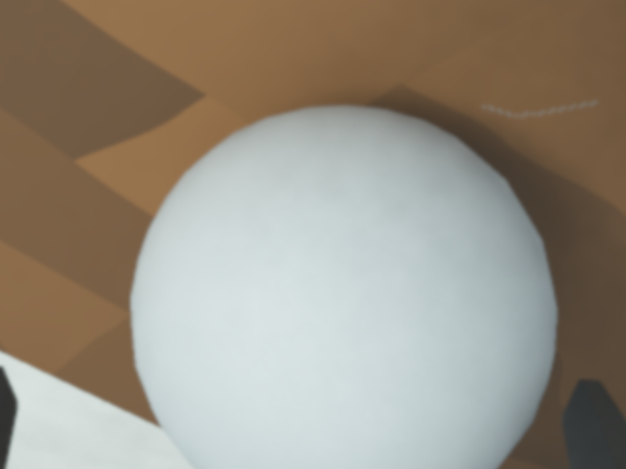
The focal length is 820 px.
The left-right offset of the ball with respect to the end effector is 6 millimeters to the right.
